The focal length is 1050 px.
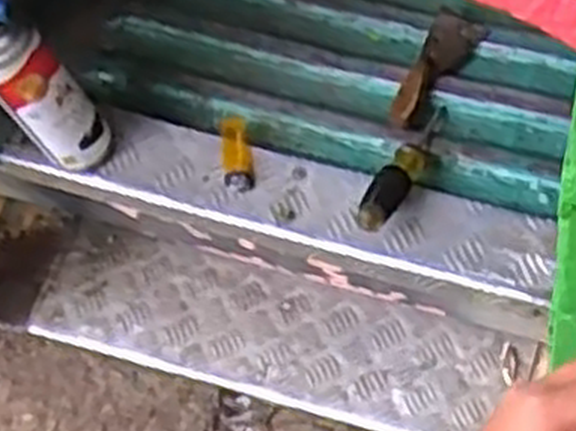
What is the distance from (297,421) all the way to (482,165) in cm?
51.9

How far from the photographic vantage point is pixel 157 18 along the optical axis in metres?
1.156

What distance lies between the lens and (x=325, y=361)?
120.1 centimetres

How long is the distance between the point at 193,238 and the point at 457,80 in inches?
12.07

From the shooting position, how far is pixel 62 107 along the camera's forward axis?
99.9 cm

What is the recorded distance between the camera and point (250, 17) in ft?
3.717

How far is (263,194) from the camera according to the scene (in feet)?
3.313

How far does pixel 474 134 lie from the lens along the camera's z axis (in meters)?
1.029

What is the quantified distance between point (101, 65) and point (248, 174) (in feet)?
0.742

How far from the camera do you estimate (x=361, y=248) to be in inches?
38.21

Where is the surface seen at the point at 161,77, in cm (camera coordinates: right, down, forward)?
(-12.4, -13.9, 111.9)

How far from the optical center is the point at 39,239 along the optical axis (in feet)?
4.261

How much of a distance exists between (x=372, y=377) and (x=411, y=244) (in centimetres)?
27.8

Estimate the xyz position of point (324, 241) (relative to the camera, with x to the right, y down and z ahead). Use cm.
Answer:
(3.5, 2.4, 98.8)

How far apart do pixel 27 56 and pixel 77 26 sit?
0.232 meters

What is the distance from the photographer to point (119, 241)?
4.293ft

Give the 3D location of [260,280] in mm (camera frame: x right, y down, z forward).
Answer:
(-30, 77, 1256)
